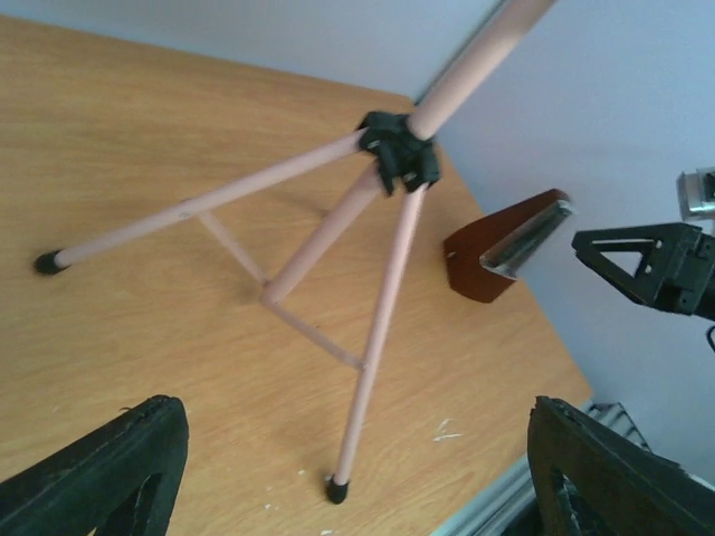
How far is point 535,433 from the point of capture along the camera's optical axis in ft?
0.297

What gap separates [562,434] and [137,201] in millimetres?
480

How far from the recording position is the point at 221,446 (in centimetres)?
38.5

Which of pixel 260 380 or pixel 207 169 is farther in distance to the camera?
pixel 207 169

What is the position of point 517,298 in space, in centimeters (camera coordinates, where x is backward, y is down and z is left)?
(-77.6, 6.0, -29.2)

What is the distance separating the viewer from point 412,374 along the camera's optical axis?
1.805 ft

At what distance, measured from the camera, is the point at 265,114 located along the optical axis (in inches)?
25.94

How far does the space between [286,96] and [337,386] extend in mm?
480

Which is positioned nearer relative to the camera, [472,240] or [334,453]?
[334,453]

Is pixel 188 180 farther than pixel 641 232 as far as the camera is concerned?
Yes

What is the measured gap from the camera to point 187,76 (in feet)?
1.992

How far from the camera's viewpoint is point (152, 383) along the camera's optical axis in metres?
0.381

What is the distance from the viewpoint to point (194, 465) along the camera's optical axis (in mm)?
366

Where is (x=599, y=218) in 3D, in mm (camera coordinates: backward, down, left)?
(-751, -80, -425)

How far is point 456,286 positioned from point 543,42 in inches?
19.02

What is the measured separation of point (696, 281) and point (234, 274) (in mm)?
426

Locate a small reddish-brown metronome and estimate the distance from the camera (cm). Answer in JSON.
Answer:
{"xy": [503, 251], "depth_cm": 64.1}

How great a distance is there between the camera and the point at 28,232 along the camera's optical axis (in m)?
0.389
